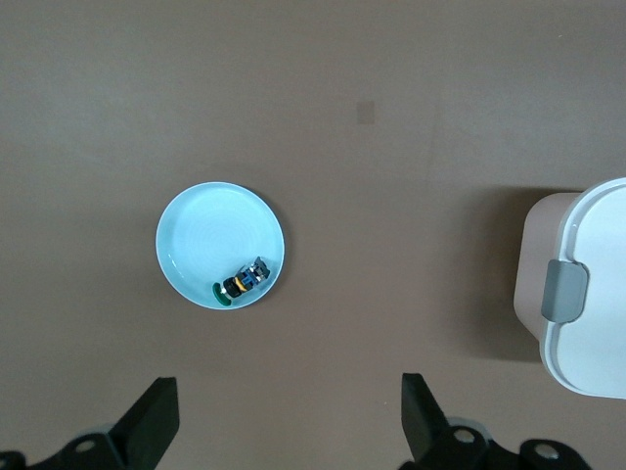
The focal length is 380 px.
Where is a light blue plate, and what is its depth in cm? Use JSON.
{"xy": [216, 225], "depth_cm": 54.7}
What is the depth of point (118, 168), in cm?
54.4
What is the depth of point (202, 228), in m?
0.549
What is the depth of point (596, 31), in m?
0.481
